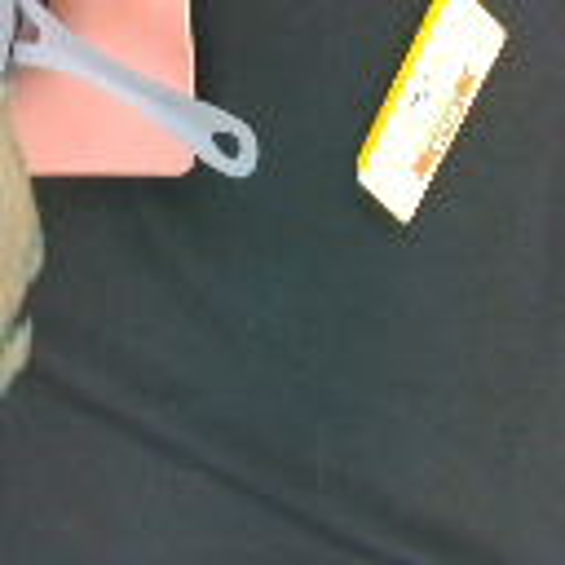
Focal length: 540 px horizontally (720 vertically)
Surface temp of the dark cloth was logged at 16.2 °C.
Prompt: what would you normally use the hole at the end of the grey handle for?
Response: It's normally used to hang the item on a hook.

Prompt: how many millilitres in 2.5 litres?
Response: 2500 millilitres

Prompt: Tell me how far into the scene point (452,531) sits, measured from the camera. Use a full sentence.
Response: Along the camera's viewing axis, point (452,531) is 37.0cm out.

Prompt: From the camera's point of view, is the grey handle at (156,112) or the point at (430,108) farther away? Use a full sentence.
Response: Ranking the point at (430,108) and the grey handle at (156,112) by depth, the farther comes out as the point at (430,108).

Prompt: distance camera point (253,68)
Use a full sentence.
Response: Point (253,68) has a depth from the camera of 27.7cm.

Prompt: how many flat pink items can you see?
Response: There is one flat pink item.

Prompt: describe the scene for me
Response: A dark cloth fills most of the view, with a few items around the upper and left edges. A grey handle with a hole in its end lies over a flat pink item at the top left, and a white box-like item with a yellow side and orange markings is at the top right. Something beige with bits of teal pokes in from the left edge.

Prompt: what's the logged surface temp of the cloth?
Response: 16.2 °C

